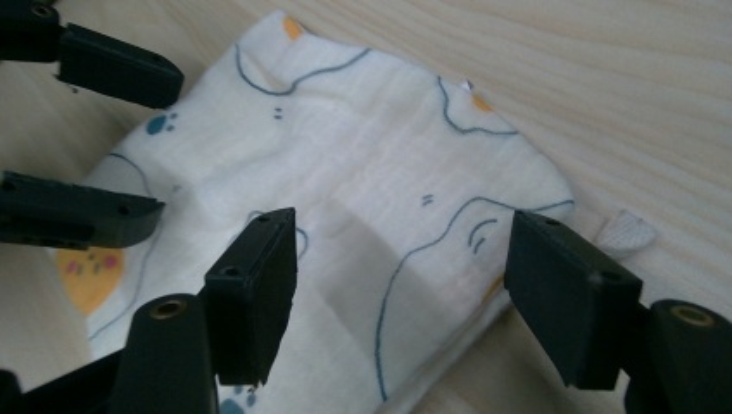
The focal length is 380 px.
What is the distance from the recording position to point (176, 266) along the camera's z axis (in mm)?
134

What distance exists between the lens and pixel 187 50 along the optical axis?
187mm

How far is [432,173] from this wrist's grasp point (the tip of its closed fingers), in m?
0.020

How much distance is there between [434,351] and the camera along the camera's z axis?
9.9 centimetres

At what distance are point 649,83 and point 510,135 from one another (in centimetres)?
6.0

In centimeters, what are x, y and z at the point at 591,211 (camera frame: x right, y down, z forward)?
(7.1, 0.1, 11.7)

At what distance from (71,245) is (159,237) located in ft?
0.087

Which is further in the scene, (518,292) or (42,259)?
(42,259)

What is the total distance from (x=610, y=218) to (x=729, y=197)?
32mm

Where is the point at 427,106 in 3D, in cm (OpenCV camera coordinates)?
(1.9, -3.1, 11.6)

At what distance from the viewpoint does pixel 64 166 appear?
0.183 m

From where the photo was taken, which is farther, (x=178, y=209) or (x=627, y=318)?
(x=178, y=209)

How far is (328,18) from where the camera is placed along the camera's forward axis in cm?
17.1

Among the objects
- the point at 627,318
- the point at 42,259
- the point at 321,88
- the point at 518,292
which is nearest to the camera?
the point at 627,318

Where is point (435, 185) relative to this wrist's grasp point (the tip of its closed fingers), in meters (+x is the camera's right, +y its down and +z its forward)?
(0.012, -0.013, 0.001)

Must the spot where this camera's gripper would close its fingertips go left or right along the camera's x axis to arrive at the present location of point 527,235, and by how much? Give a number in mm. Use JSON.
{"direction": "right", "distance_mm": 26}

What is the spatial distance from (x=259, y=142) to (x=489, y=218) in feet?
0.285

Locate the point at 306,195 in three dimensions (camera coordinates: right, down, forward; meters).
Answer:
(-0.020, -0.004, 0.126)

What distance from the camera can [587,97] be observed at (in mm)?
129

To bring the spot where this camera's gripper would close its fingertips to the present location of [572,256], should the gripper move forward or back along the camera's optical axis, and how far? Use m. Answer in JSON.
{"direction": "back", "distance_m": 0.045}

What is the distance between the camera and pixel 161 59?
15.3 centimetres

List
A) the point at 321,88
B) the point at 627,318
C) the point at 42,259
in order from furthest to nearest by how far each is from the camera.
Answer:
the point at 42,259, the point at 321,88, the point at 627,318

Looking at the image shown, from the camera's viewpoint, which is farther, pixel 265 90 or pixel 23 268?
pixel 23 268

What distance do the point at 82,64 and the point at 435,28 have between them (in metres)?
0.139

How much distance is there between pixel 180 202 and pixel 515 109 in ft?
0.423

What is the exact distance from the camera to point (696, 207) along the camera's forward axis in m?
0.110

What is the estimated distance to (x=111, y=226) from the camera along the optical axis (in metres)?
0.116
